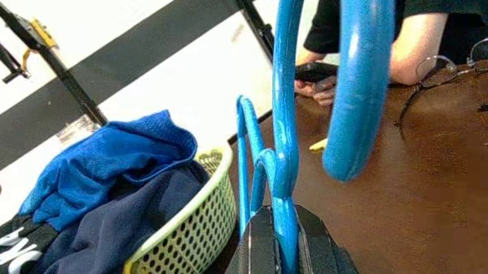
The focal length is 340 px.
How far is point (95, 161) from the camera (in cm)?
34.7
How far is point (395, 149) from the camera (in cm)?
38.3
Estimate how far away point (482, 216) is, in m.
0.234
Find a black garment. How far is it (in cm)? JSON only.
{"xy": [480, 2], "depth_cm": 47.1}
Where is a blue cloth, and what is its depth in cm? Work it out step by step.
Location: (133, 151)
Edges: (20, 211), (177, 127)
Span in pixels = √((177 − 20)² + (211 − 127)²) = 178 px
Real span ≈ 19.5 cm
Distance = focal length × real span ÷ span in pixels = 340 × 19.5 ÷ 178 = 37.2 cm
